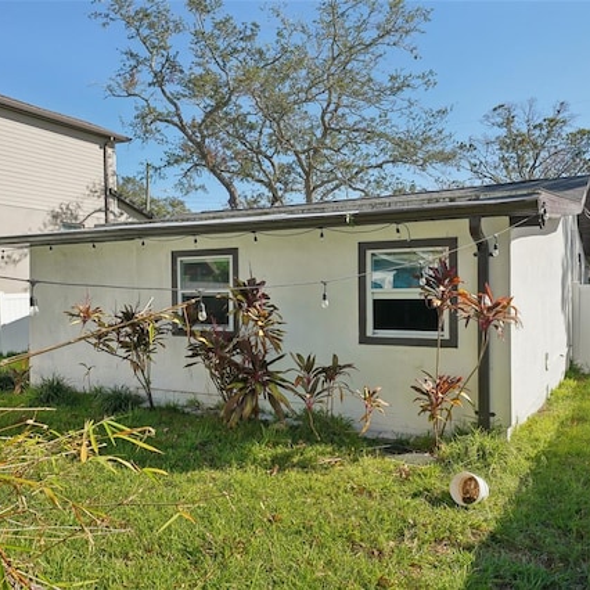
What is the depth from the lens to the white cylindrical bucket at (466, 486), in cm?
405.1
